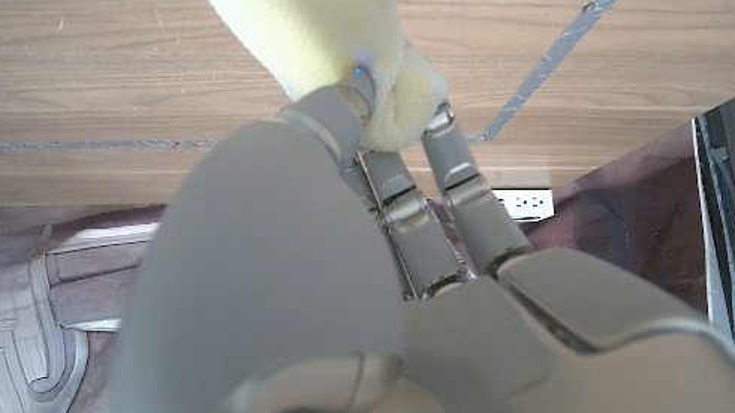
- Between point (47, 258) and point (574, 26), which is nearer the lens?
- point (574, 26)
- Between point (476, 141) and point (680, 172), which is nearer the lens?
- point (476, 141)
- Between point (710, 219) and point (681, 253), which is nearer the lens?
- point (681, 253)
